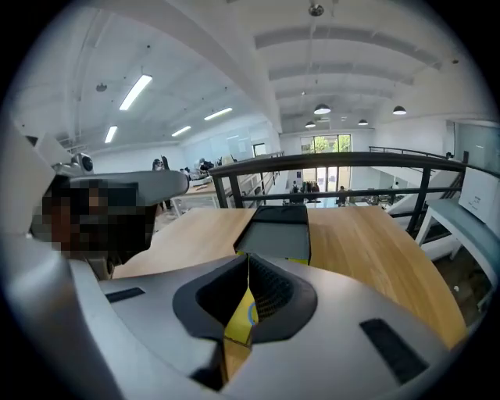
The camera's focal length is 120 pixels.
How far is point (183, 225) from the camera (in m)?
0.608
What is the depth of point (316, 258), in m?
0.298
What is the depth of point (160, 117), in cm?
384.7
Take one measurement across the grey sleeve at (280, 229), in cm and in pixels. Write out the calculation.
Physical size ≈ 19.9 cm
Edges: (247, 225), (309, 234)
Apparent size = √((309 - 247)² + (234 - 225)²) = 63 px
